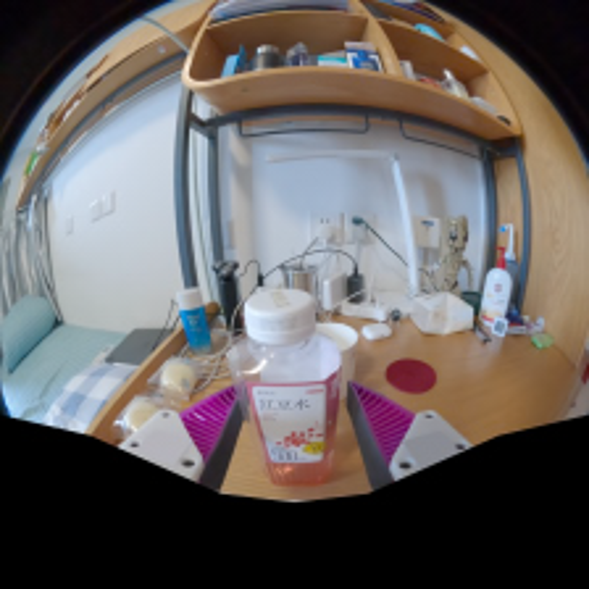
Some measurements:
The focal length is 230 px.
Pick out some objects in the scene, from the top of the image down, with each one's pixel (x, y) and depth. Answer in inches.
1. silver metal cup: [295, 277], 18.8 in
2. white desk lamp: [414, 285], 21.3 in
3. white power strip: [379, 311], 19.4 in
4. blue bottle: [193, 316], 14.5 in
5. white computer mouse: [372, 332], 16.6 in
6. dark red round coaster: [408, 374], 12.3 in

